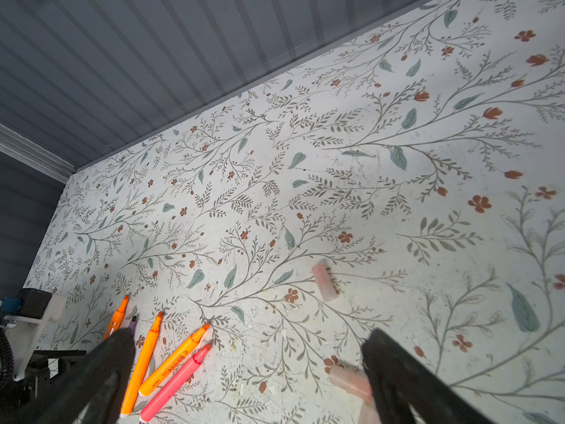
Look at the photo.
With the gripper at the image centre, which of its sides is more likely to bump the pink-red pen seen at (192, 364), left or right?
Answer:
left
Suppose a coordinate system puts the pink-red pen seen at (192, 364) at a lower x than the pen cap seen at (355, 383). Toward which image side, left or right, does x increase?
Answer:
right
